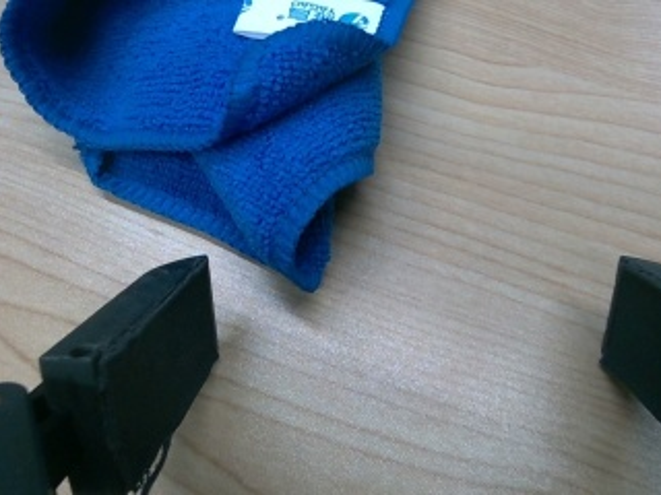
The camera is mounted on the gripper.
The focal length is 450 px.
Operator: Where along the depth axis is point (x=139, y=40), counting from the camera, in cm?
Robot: 12.7 centimeters from the camera.
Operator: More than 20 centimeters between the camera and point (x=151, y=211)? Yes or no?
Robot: No
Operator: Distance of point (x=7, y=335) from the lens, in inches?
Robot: Roughly 4.3 inches from the viewpoint.
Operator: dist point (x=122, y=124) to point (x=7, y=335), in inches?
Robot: roughly 2.2 inches
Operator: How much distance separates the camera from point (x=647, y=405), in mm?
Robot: Roughly 71 millimeters.
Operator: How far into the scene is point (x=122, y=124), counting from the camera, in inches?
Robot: Somewhere near 4.5 inches.
